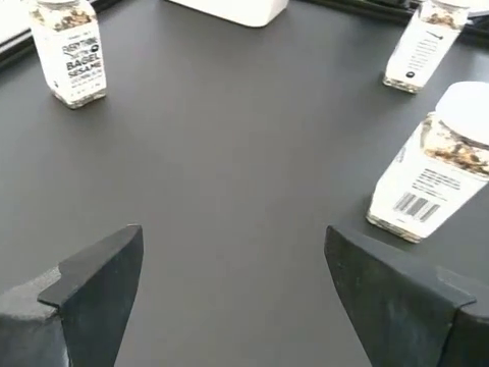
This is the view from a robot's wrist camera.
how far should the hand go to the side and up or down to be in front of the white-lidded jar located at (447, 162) Right by 13.4 centimeters, up by 0.3 centimeters.
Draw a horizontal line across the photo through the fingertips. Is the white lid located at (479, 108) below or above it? Above.
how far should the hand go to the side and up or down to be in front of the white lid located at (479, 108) Right by 14.3 centimeters, up by 3.5 centimeters.
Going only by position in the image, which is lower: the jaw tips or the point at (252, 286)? The point at (252, 286).
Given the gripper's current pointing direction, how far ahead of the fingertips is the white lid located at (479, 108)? 8.9 centimeters.
